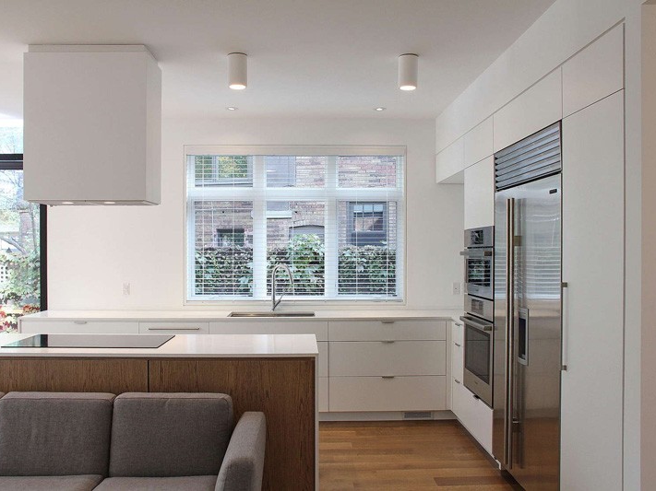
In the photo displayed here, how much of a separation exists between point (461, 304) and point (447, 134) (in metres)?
1.54

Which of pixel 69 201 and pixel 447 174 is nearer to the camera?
pixel 69 201

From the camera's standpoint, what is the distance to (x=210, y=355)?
262cm

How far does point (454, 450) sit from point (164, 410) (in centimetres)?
229

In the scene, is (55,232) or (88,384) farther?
(55,232)

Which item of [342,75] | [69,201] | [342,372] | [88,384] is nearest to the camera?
[88,384]

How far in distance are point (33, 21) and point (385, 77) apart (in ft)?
6.91

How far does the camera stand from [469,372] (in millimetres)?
3903

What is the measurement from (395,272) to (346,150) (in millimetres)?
1192

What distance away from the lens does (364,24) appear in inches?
111

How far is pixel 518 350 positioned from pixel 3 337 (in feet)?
9.26

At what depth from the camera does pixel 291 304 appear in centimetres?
494

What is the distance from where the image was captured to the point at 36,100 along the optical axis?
3.06 m

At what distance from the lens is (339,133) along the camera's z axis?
194 inches

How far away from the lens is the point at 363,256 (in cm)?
503

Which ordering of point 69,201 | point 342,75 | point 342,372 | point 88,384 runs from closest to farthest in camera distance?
point 88,384 → point 69,201 → point 342,75 → point 342,372

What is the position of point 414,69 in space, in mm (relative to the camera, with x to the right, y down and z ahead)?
(513, -1043, 3265)

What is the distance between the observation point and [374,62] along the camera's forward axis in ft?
11.2

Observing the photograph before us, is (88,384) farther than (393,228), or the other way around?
(393,228)

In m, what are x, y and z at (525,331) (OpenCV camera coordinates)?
(1.02, 0.44, 2.85)

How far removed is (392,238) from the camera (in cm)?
503

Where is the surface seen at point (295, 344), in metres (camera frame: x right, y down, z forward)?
(-0.17, 0.52, 2.90)

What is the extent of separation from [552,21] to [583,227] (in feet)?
3.35
